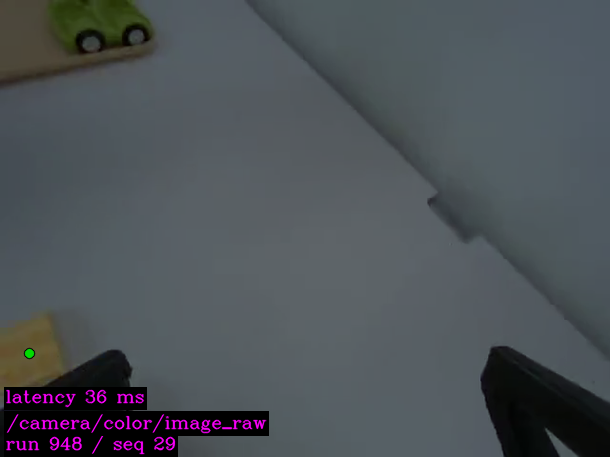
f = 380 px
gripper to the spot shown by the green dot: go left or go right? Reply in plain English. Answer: My answer: left.
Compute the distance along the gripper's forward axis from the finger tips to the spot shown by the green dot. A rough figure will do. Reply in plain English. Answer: Around 102 millimeters to go.
